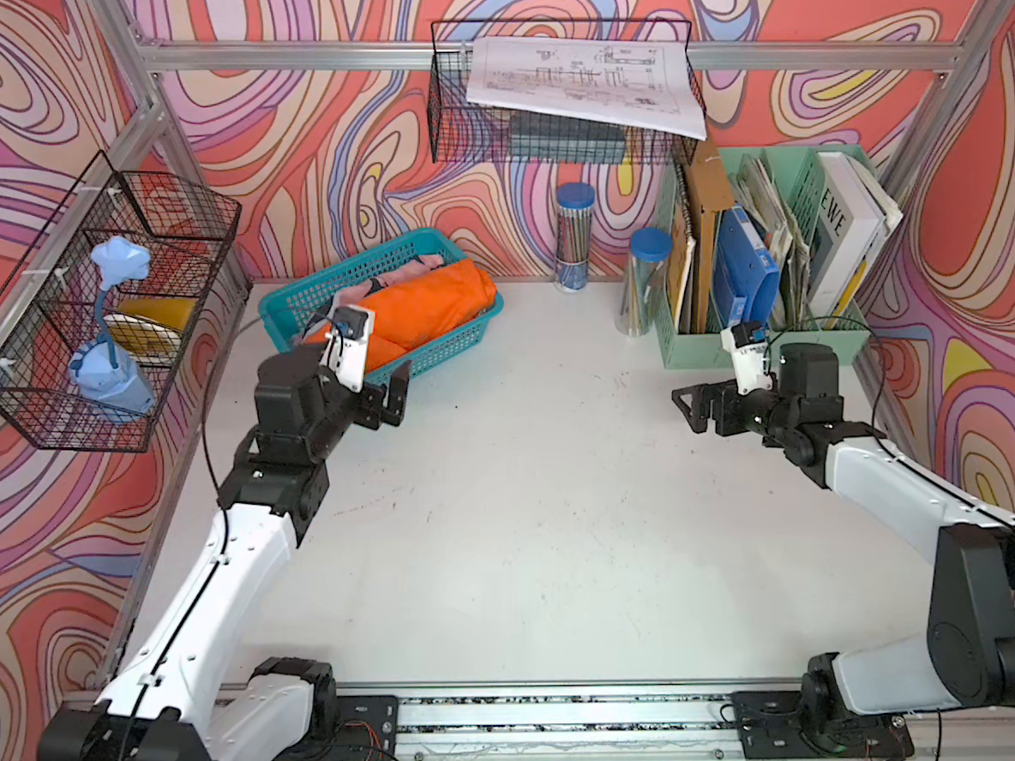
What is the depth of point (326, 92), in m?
0.972
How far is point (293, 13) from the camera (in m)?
0.885
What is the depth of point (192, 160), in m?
1.033
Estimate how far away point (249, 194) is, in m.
1.117
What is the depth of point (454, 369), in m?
1.092
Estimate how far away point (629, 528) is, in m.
0.915
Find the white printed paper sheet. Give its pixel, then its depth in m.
(627, 84), 0.846 m
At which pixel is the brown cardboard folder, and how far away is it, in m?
(708, 177), 0.903 m
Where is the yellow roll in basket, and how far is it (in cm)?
(146, 329), 71.6 cm
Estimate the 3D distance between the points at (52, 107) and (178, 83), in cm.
22.1
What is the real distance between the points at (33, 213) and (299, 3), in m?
0.438
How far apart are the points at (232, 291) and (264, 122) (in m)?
0.375
